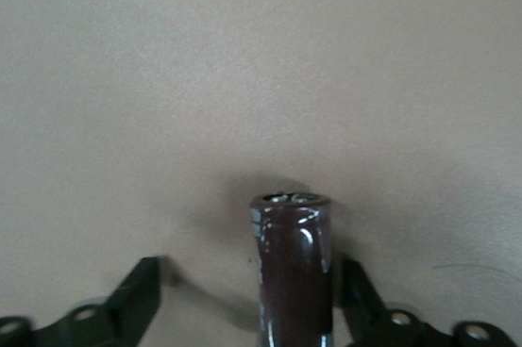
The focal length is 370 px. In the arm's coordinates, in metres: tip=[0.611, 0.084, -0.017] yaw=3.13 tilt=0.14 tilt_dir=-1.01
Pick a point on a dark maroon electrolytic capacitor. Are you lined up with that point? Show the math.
Dark maroon electrolytic capacitor: pixel (294, 284)
Spot straight below the gripper: (250, 283)
Gap right in the image ≈ 0.021 m
Gap up in the image ≈ 0.013 m
Image right, in the arm's axes = (cos(yaw), sin(yaw)) = (cos(3.13), sin(3.13)) = (-1.000, 0.012)
Image up, in the arm's axes = (-sin(yaw), cos(yaw)) = (-0.012, -1.000)
Move = gap right × image right + gap up × image up = 0.021 × (-1.000, 0.012) + 0.013 × (-0.012, -1.000) = (-0.021, -0.013) m
New position = tip + move = (0.611, 0.084) + (-0.021, -0.013) = (0.590, 0.071) m
Distance to move = √((-0.021)² + (-0.013)²) = 0.025 m
Lined up (within 0.02 m)? 0.025 ≥ 0.02, so no
